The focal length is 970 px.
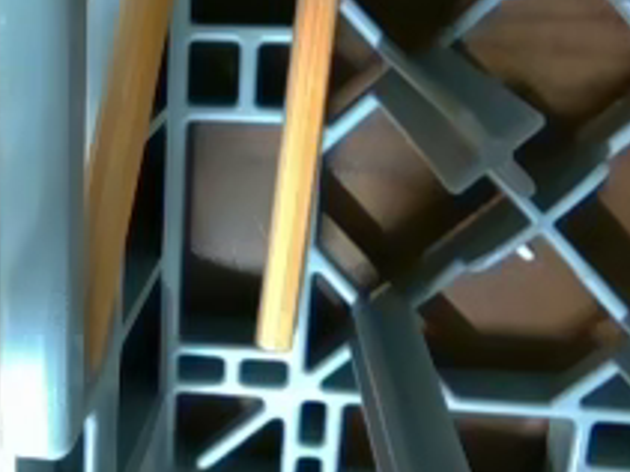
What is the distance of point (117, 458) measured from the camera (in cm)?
17.9

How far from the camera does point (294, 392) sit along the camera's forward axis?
0.213 meters

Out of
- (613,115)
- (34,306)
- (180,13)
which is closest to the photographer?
(34,306)

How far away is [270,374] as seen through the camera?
0.703ft

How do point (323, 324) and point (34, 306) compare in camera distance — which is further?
point (323, 324)

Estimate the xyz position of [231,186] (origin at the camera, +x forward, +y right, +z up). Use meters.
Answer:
(0.216, -0.019, 0.011)

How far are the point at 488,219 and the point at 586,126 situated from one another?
0.028 m

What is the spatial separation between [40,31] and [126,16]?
0.091 ft

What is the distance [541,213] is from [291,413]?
0.067 metres

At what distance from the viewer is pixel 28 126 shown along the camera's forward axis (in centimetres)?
11.1

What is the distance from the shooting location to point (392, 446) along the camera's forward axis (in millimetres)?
155

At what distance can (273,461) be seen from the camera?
0.224 m

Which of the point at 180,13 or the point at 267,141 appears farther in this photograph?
the point at 267,141

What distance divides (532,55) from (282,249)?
0.217 feet

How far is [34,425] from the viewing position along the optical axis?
0.401 ft

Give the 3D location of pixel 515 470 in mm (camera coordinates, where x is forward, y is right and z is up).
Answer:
(237, 44, -54)

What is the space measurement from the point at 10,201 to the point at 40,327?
0.017 meters

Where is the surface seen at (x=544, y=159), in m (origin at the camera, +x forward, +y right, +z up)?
(0.216, 0.046, 0.016)

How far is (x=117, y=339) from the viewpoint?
15.9 cm

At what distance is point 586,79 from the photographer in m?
0.214

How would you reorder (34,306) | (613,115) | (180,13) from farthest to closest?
(613,115) → (180,13) → (34,306)

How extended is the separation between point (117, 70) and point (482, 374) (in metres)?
0.128

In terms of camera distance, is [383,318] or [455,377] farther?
[455,377]
